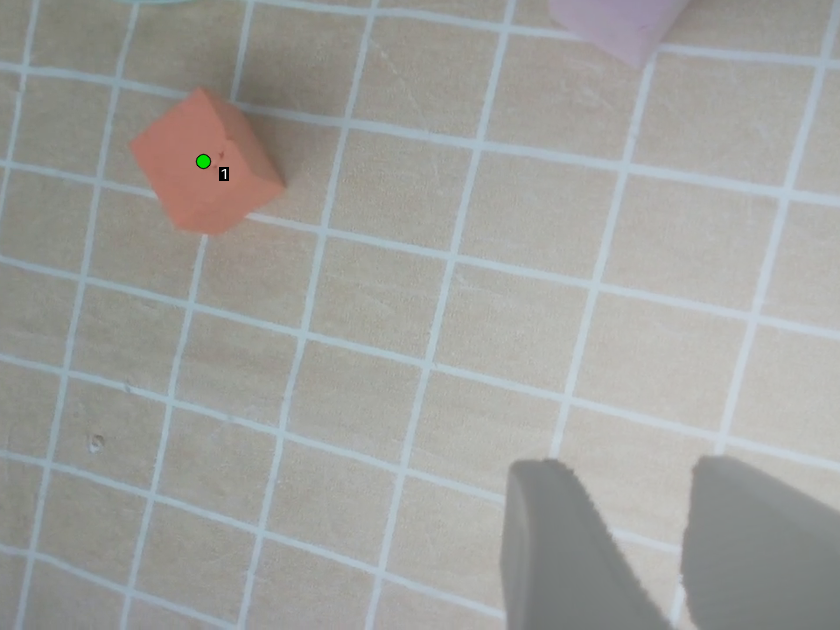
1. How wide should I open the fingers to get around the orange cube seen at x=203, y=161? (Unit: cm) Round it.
approximately 4 cm
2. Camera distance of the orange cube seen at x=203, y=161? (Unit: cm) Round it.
approximately 27 cm
